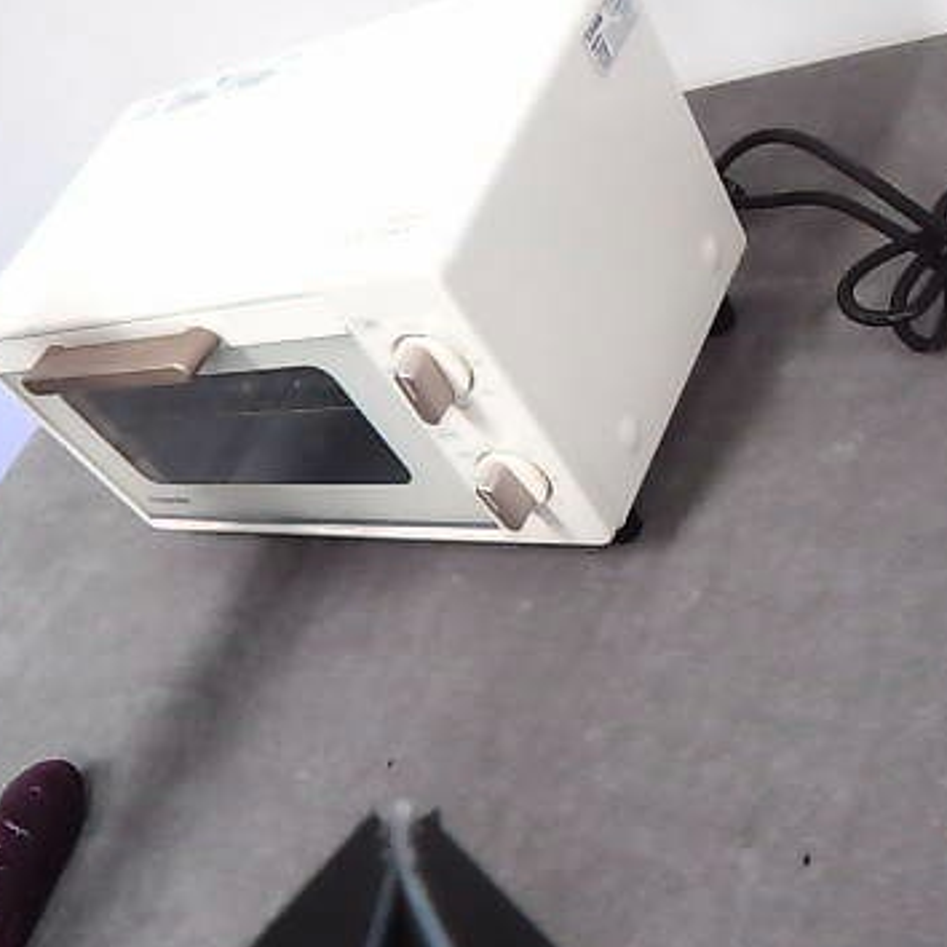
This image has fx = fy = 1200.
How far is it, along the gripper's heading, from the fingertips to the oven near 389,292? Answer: Ignoring sideways offset, the oven near 389,292 is ahead of the fingertips along the gripper's pointing direction by 0.359 m.
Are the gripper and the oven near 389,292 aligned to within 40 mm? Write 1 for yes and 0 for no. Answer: 1
